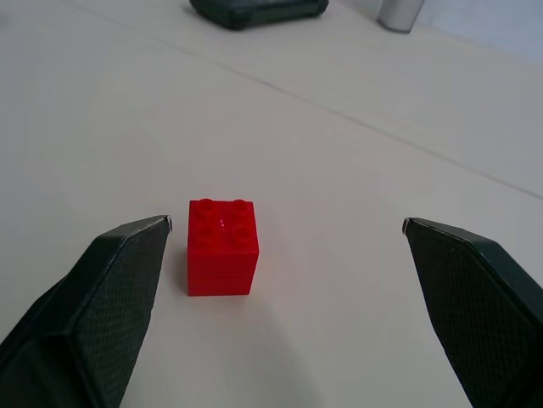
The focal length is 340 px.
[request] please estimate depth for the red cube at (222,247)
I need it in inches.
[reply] I'd say 5.6 inches.
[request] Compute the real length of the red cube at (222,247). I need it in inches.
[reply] I'd put the red cube at (222,247) at 1.8 inches.
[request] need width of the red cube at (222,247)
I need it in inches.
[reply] Around 1.2 inches, I'd say.
